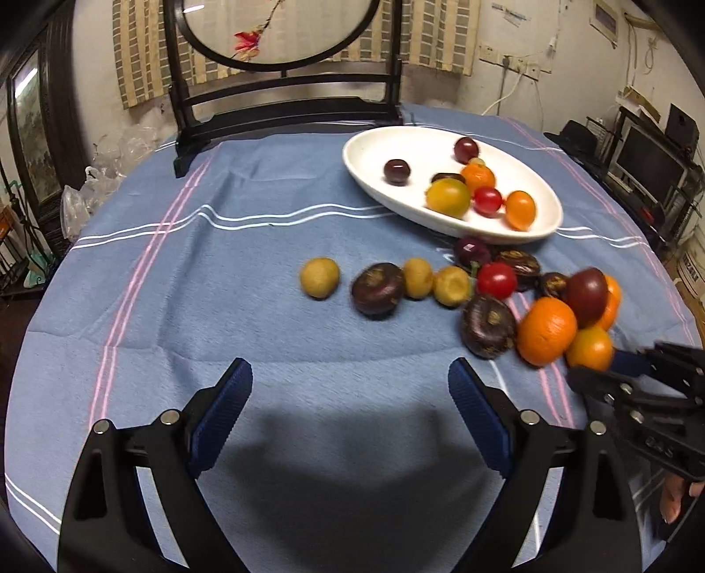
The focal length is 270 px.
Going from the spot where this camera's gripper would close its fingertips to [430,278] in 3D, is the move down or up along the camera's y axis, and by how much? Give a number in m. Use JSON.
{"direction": "up", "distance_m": 0.042}

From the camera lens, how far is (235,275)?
194 millimetres

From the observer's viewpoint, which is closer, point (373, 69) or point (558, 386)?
point (558, 386)

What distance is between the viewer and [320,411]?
0.135 metres

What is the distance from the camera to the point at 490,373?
14.7cm

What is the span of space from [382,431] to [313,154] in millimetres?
338

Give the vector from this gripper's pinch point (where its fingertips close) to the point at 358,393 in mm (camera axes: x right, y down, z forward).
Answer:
(5, 23, 11)

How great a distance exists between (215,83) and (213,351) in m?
1.020

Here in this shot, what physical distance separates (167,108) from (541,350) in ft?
4.515

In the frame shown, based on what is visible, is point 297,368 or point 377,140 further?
point 377,140

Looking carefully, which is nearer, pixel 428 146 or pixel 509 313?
pixel 509 313

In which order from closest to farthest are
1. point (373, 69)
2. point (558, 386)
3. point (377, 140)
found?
point (558, 386) → point (377, 140) → point (373, 69)

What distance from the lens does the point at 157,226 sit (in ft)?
0.768

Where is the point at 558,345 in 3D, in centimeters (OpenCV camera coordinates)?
(12.5, 3.3, 12.4)

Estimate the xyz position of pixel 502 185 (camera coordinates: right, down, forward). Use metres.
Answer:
(0.199, -0.135, 0.293)

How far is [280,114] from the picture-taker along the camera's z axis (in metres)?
0.353

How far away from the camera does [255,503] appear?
99 millimetres

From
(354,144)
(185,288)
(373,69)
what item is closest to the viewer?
(185,288)

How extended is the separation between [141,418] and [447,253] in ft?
0.841

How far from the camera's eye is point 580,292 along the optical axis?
0.127m

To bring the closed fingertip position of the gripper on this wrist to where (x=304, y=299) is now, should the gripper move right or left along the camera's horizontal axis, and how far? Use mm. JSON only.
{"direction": "left", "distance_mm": 30}

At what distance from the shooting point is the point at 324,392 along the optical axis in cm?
14.2

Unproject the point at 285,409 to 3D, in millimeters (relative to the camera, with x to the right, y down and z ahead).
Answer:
(-35, 65, 135)

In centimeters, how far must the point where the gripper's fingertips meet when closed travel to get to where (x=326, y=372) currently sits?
2.6

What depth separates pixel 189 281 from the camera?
0.184 metres

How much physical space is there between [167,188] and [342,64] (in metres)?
0.890

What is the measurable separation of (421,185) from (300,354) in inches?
8.68
